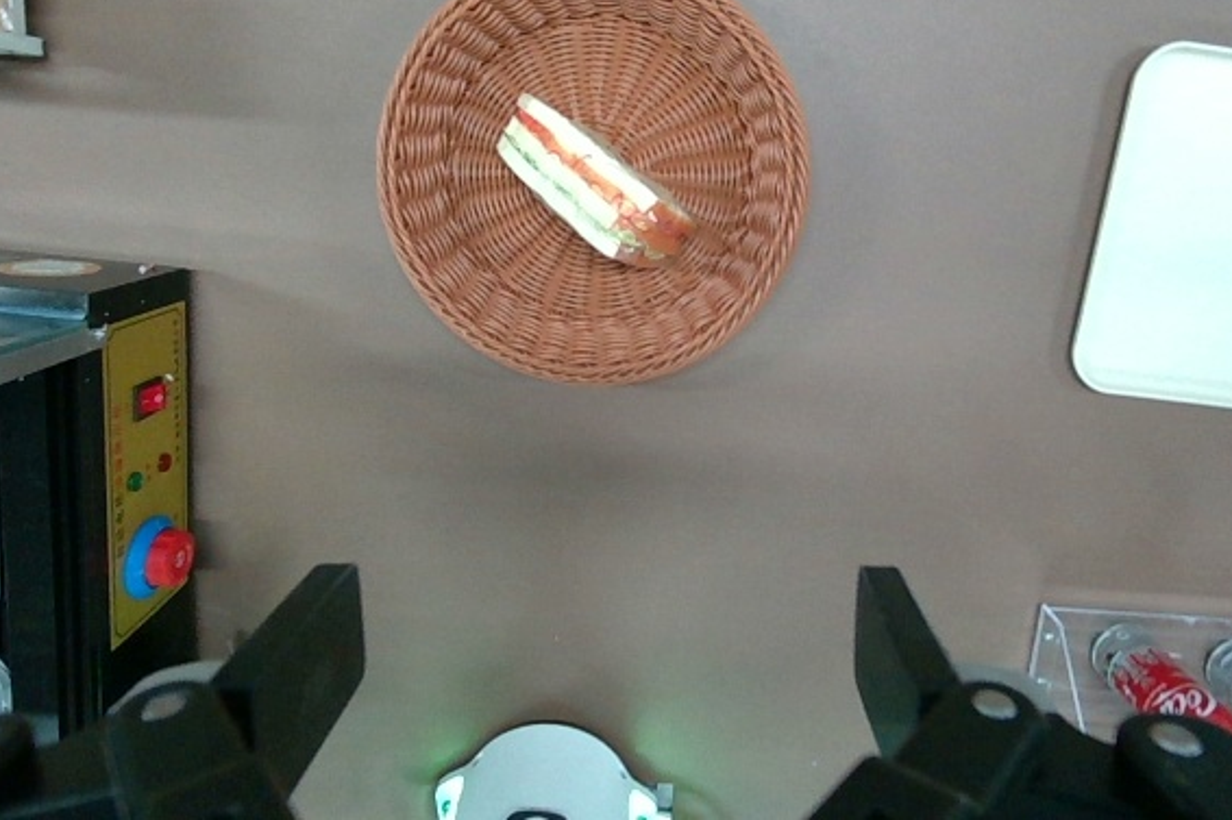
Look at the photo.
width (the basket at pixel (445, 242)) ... 0.29 m.
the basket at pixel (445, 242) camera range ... 0.61 m.
